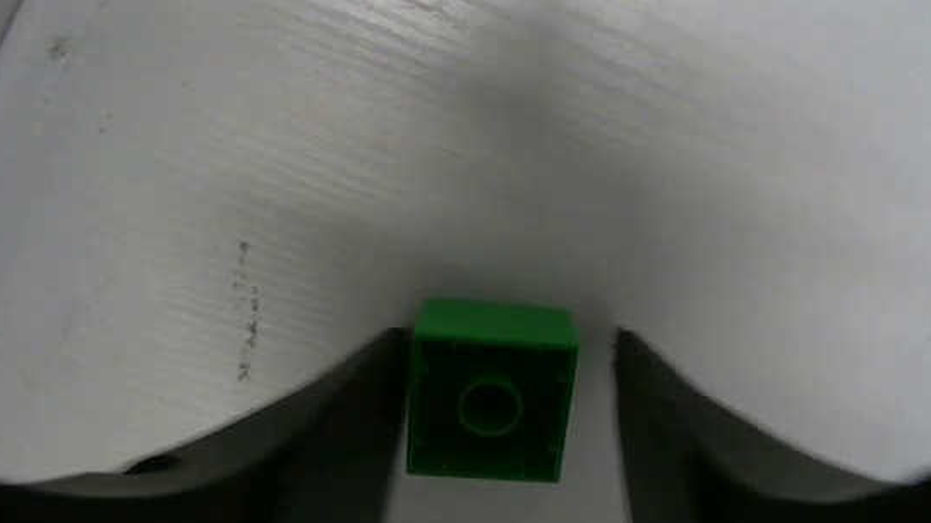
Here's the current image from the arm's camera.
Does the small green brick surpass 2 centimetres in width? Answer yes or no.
Yes
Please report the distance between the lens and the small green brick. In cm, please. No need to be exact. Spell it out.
Thirteen centimetres
